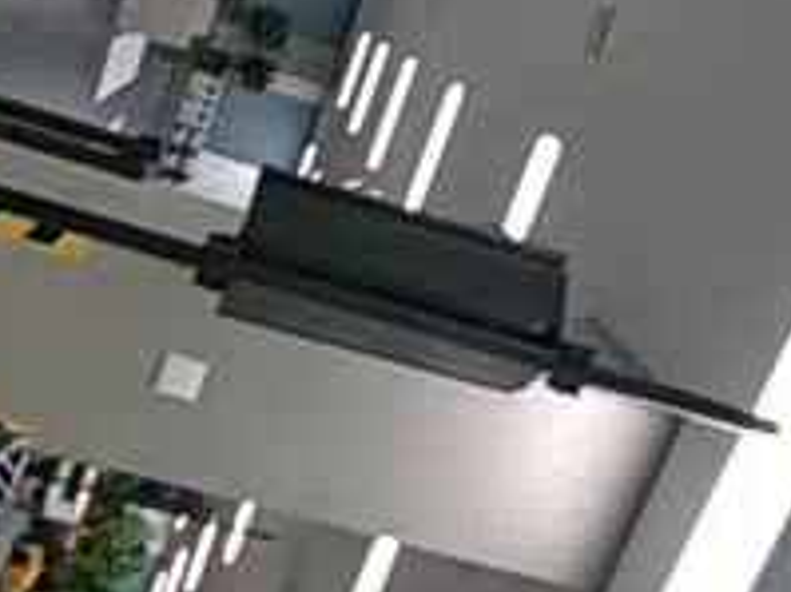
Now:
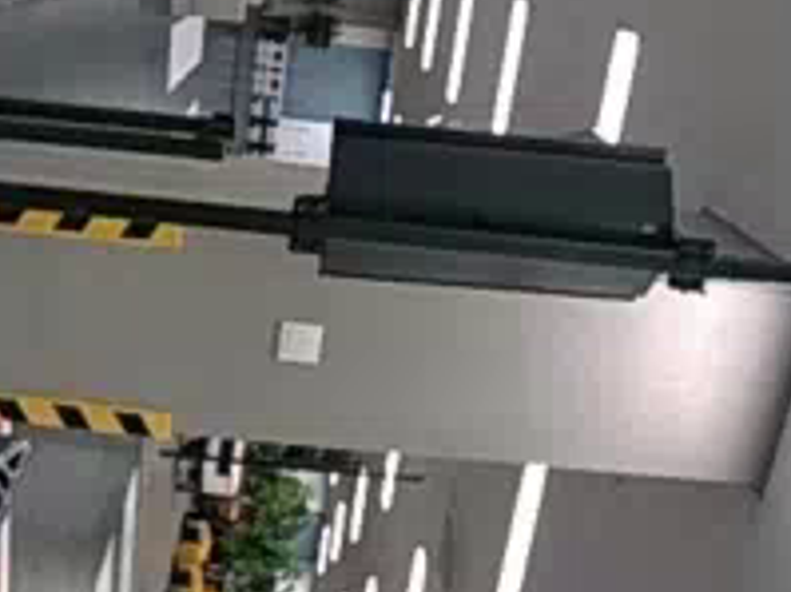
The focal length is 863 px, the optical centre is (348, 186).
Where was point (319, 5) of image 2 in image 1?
[262, 49]
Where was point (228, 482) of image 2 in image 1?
[71, 509]
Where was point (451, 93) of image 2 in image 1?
[372, 160]
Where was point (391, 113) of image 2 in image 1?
[311, 167]
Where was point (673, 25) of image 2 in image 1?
[595, 140]
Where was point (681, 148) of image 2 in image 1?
[580, 258]
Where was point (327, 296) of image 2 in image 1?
[219, 335]
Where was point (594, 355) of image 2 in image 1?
[463, 440]
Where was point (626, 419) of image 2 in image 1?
[483, 507]
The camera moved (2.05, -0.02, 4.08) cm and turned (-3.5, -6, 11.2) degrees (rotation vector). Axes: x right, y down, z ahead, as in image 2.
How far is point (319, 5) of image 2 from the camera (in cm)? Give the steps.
Same point in image 1: (262, 49)
Lens distortion: small
Without the rotation = (262, 49) rotated by (3.5, 6, -11.2) degrees = (321, 6)
Disparity in x = 321 - 319 = 2 px, too small to triangulate
Estimated depth ≈ 1053.9 cm
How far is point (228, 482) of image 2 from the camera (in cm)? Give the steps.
Same point in image 1: (71, 509)
Lens distortion: small
Without the rotation = (71, 509) rotated by (3.5, 6, -11.2) degrees = (231, 480)
Disparity in x = 231 - 228 = 3 px, too small to triangulate
Estimated depth ≈ 898.2 cm
